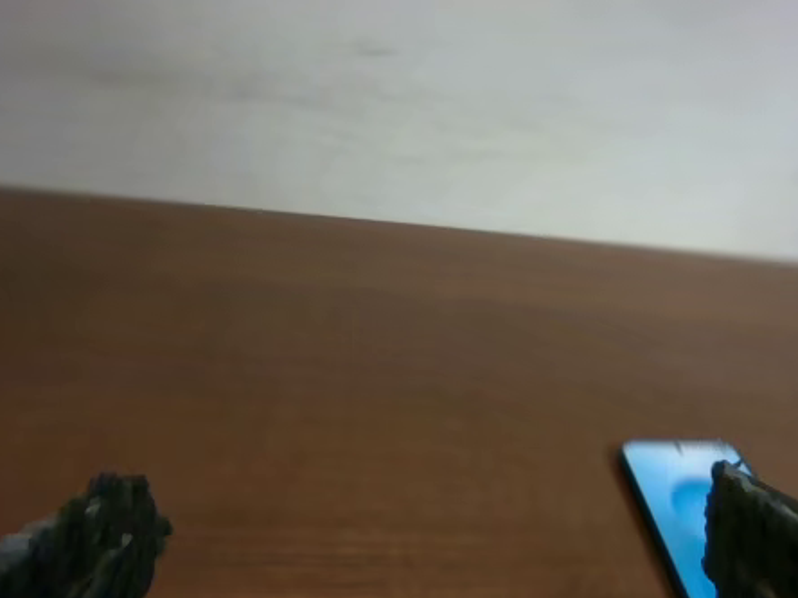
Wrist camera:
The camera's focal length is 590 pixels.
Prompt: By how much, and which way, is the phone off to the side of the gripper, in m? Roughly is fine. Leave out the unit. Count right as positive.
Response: 0.14

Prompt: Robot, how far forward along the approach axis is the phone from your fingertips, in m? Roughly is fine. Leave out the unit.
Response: 0.19

